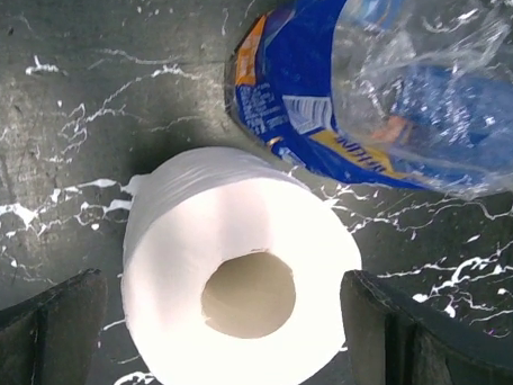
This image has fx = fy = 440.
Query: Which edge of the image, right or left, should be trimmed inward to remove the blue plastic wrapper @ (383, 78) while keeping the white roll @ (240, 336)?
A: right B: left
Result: A
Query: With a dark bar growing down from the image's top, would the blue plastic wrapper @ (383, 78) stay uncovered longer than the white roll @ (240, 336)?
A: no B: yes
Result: A
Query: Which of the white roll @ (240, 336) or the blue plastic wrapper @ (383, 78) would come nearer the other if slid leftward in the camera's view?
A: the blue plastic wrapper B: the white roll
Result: A
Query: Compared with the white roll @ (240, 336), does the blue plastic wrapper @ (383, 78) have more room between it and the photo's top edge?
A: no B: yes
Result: A
